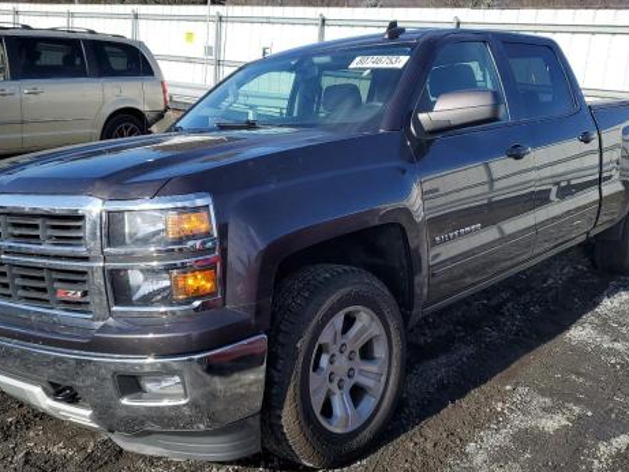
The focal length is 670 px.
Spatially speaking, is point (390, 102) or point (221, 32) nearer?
point (390, 102)

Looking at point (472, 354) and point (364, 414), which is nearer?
point (364, 414)

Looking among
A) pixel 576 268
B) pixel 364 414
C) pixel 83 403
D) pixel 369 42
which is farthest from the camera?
pixel 576 268

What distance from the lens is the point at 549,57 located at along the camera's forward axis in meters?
4.71

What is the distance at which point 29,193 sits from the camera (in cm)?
253

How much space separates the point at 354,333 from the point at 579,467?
47.0 inches

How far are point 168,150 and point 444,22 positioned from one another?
12.0m

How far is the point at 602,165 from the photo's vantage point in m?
4.78

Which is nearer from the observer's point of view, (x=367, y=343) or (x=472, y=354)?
(x=367, y=343)

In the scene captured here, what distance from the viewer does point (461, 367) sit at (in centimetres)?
392

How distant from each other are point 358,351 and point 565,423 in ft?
4.04

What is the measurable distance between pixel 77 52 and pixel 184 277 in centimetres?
769

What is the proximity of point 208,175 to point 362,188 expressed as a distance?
0.76 metres

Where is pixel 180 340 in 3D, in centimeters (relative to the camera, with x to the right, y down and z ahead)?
(-46, 36, 231)

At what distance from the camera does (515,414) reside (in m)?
3.46

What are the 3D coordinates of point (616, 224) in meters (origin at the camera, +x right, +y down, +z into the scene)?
(2.41, -0.09, 5.35)

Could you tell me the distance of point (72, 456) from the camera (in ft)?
9.80

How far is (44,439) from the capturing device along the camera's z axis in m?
3.09

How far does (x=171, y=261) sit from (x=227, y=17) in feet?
49.2

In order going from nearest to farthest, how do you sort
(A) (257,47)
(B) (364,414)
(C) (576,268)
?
(B) (364,414), (C) (576,268), (A) (257,47)

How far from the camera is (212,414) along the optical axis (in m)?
2.43

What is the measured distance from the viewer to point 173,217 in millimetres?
2325

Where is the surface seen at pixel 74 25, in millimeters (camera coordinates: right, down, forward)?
(-7459, -6548, 20713)
